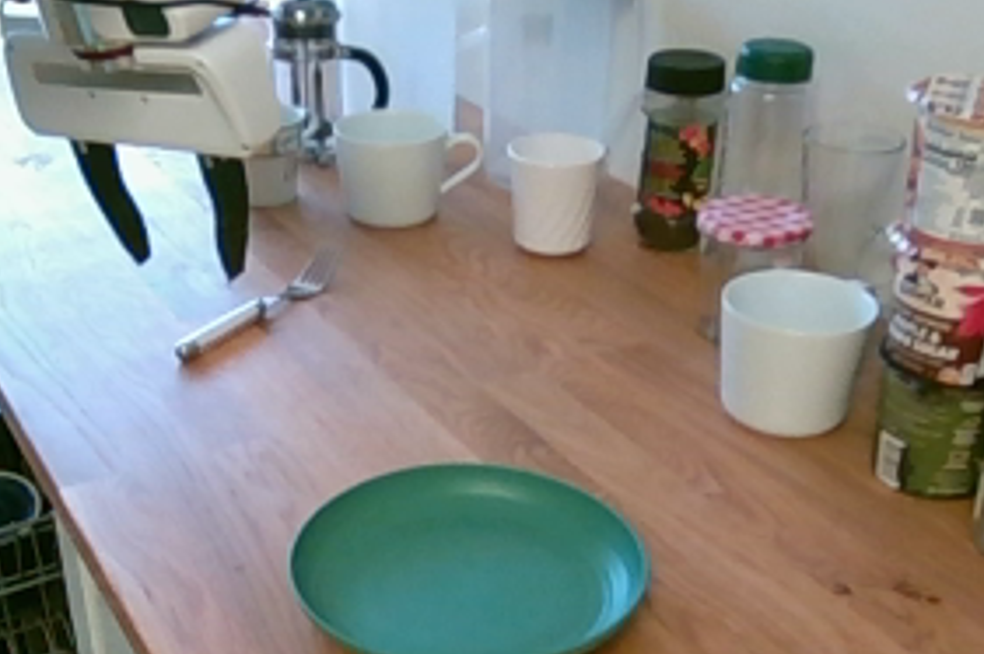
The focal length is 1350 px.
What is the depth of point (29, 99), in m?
0.900
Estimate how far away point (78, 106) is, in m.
0.880
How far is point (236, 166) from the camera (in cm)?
87.3
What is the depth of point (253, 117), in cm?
81.9
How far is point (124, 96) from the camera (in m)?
0.852
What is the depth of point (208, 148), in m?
0.843
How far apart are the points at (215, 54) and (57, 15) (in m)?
0.099
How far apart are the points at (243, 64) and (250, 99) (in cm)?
2.0
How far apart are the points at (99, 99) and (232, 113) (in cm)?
11.3
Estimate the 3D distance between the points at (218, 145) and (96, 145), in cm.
11.8
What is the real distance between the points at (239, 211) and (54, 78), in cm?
14.6
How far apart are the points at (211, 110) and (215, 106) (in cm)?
0.5
